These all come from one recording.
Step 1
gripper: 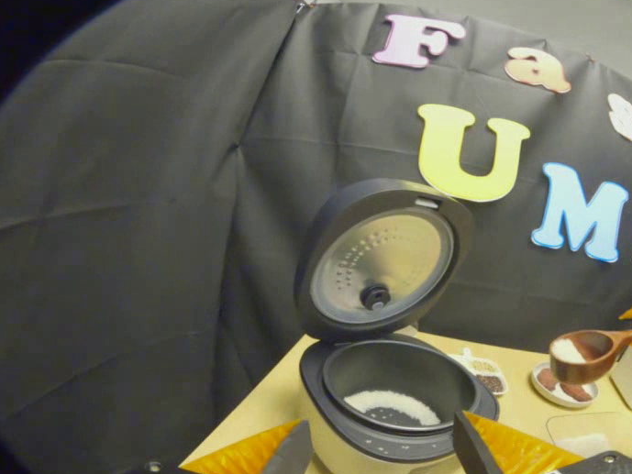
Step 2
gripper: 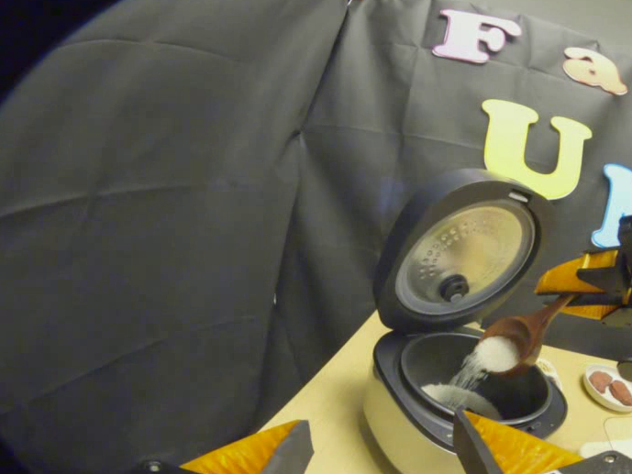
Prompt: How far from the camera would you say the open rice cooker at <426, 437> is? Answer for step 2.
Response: 207 mm

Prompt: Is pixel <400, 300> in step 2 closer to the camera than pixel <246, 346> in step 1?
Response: yes

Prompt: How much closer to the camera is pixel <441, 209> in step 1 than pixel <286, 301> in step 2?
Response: 635 mm

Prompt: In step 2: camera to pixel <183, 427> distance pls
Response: 624 mm

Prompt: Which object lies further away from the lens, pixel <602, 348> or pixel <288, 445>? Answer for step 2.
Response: pixel <602, 348>

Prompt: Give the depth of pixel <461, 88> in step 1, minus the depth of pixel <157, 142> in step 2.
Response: 186 mm

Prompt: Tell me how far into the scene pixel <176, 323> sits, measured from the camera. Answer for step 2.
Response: 645 mm

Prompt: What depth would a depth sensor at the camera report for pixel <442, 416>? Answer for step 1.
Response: 334 mm

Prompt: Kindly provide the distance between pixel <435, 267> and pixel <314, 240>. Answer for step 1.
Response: 213 mm

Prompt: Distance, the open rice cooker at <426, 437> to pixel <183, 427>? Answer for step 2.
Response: 776 mm

